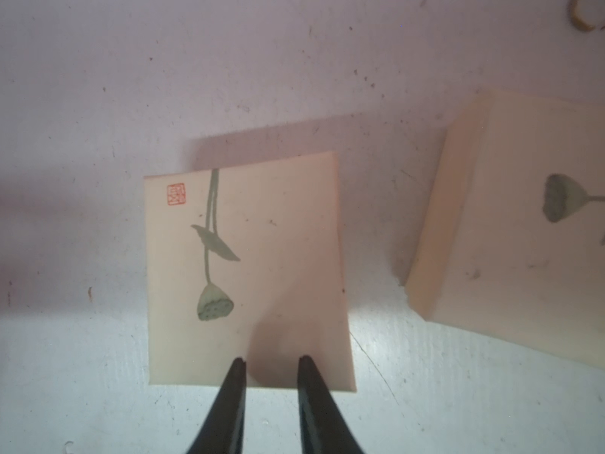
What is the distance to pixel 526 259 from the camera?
4.29 inches

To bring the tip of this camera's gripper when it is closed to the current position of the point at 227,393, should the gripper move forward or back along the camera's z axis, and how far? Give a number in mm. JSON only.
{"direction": "back", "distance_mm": 23}

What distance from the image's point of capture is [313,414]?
7.4 cm

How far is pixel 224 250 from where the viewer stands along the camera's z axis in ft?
0.35

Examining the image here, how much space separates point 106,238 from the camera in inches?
5.94

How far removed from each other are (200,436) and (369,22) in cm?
17.9

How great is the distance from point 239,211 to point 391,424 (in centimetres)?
14.3

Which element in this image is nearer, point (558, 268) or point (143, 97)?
point (558, 268)

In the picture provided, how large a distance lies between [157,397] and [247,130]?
0.17m

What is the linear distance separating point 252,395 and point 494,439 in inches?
5.26

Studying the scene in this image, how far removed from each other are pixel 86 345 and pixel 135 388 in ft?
0.14

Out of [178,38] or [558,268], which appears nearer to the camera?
[558,268]

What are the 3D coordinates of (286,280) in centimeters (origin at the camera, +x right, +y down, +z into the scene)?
(-0.7, 2.0, 10.4)

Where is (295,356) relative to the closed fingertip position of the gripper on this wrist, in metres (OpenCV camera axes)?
(0.008, -0.002, 0.007)

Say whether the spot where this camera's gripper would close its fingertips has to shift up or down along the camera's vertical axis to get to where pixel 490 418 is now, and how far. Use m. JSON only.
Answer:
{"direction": "down", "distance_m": 0.045}

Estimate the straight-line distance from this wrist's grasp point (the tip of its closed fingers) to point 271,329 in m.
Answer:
0.01

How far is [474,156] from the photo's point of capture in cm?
10.8

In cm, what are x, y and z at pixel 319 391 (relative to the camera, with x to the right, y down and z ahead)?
(0.5, 4.7, 8.0)

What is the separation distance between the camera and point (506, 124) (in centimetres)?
10.7

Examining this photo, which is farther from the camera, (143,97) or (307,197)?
(143,97)

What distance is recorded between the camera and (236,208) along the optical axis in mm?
107

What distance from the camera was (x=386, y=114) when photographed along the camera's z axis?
14.1 cm

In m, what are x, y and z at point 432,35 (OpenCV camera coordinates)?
(0.065, -0.092, 0.139)

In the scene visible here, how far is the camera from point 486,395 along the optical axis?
149 millimetres

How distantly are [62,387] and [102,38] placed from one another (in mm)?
220
